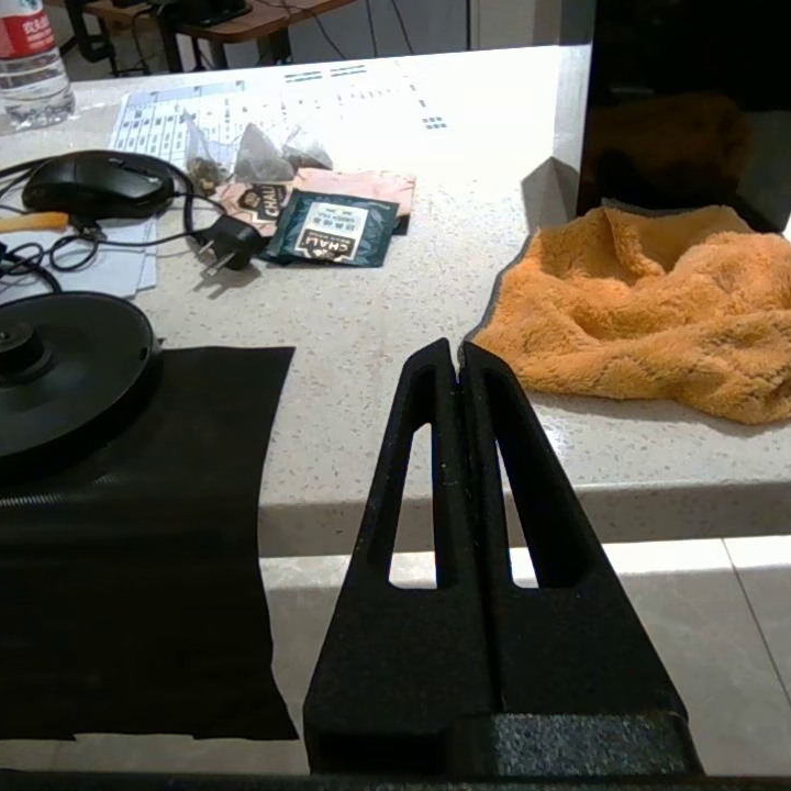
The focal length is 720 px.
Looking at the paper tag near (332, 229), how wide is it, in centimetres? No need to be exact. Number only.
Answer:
4
